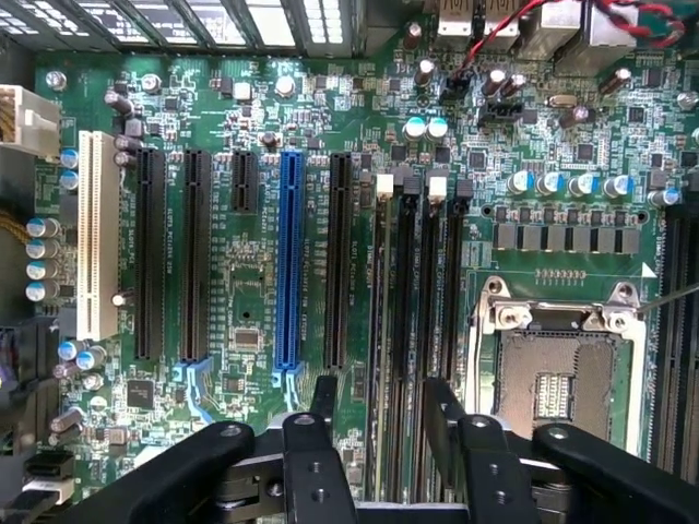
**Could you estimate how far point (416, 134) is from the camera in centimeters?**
The depth is 17.6 centimeters.

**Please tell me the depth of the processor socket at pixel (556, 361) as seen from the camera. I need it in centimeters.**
That's 18.5 centimeters.

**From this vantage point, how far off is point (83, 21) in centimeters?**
About 16.1 centimeters.

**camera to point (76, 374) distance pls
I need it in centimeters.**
It's roughly 19.1 centimeters from the lens.

